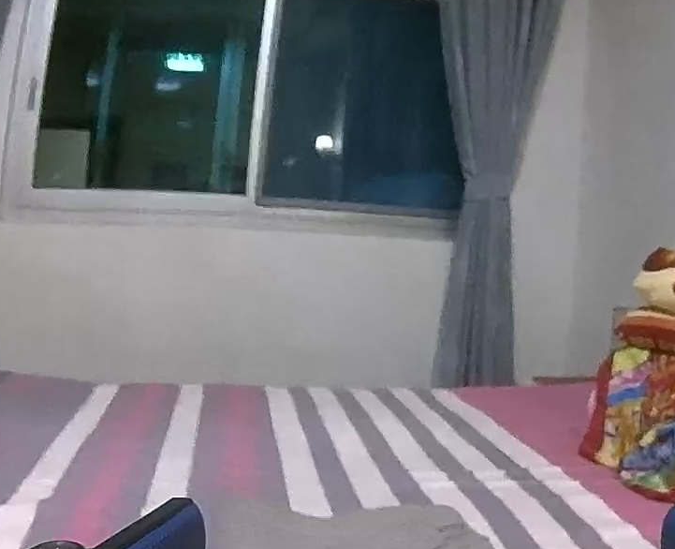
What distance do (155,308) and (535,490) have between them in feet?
4.921

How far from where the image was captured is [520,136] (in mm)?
2356

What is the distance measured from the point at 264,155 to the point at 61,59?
78.4 centimetres

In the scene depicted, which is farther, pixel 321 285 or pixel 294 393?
pixel 321 285

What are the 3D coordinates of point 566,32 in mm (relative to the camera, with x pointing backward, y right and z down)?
(-2415, 829, -927)

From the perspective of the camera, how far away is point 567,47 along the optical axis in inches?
95.20

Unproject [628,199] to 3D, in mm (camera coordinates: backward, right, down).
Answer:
(-2132, 939, -261)

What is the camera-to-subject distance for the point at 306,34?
232.0cm

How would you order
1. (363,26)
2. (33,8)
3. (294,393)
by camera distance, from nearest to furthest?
(294,393) < (33,8) < (363,26)

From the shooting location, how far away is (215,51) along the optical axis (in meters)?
2.260

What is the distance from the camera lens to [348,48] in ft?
7.719

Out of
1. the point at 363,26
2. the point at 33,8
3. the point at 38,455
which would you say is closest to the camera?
the point at 38,455

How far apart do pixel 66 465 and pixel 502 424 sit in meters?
0.864

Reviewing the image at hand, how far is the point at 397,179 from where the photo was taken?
241.5 cm

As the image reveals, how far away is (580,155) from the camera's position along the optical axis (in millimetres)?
2447

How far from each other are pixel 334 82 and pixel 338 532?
1.851 meters

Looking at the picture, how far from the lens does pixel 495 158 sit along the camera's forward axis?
7.678 ft

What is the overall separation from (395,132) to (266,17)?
609mm

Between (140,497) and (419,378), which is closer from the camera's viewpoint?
(140,497)

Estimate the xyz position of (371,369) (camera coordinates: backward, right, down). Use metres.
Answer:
(-2.355, 0.113, 0.322)

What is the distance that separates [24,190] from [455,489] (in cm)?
173.7

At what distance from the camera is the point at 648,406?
3.684 feet

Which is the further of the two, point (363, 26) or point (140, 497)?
point (363, 26)
